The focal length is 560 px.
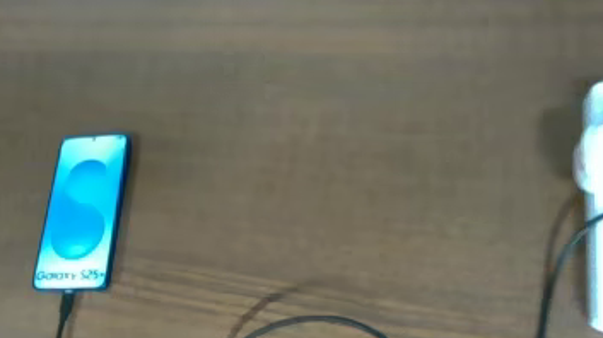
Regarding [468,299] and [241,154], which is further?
[241,154]

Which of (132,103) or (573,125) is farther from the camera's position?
(132,103)

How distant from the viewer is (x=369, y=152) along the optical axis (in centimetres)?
51.6

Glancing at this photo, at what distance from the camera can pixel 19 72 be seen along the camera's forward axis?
2.054ft

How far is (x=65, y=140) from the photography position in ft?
1.83

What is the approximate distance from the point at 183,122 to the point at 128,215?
111 millimetres

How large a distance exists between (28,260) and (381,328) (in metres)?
0.34

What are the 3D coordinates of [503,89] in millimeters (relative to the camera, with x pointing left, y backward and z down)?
(-185, -529, -73)

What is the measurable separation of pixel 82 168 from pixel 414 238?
323mm

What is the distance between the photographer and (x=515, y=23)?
0.56 meters

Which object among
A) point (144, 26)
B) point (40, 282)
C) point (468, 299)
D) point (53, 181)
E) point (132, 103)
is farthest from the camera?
point (144, 26)

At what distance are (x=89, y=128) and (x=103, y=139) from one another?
0.04 meters

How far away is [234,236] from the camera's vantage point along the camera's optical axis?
0.50 m

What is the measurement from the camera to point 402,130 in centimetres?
52.3

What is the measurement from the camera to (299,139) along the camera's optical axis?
20.99 inches

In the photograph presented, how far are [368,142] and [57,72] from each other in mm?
362

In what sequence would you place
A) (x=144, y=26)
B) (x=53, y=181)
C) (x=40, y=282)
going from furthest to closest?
1. (x=144, y=26)
2. (x=53, y=181)
3. (x=40, y=282)

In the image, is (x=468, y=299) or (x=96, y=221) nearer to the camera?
(x=468, y=299)

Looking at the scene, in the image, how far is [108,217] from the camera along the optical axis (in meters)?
0.51

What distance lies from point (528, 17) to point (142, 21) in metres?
0.41

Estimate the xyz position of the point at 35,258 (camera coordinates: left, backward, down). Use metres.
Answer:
(0.257, -0.513, 0.086)

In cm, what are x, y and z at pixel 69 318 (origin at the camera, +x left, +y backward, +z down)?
(21.0, -48.1, 13.5)

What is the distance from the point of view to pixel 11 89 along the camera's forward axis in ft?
2.02
